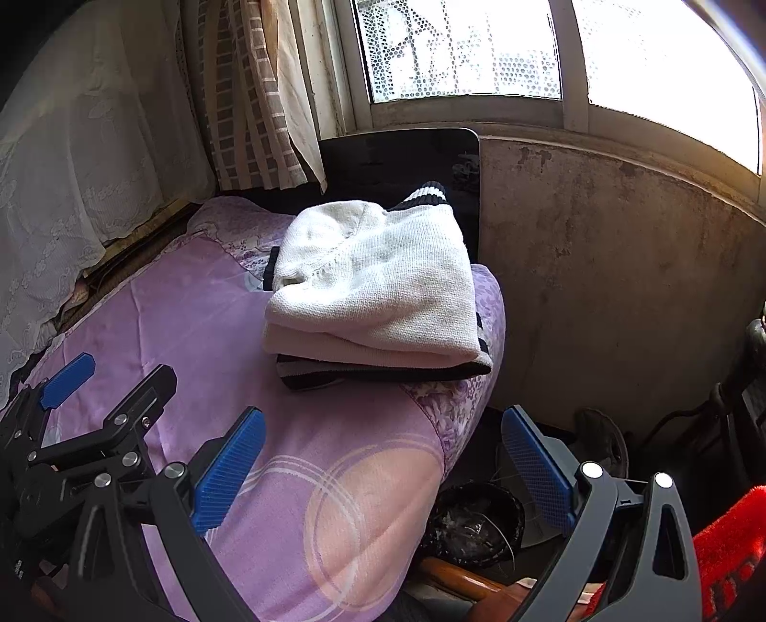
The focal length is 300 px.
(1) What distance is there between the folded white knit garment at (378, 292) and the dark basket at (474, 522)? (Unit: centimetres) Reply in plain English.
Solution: roughly 68.6 cm
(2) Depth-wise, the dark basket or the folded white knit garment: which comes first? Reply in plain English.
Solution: It looks like the folded white knit garment is nearer.
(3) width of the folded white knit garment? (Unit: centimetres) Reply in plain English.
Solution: I'd put it at 15.9 cm.
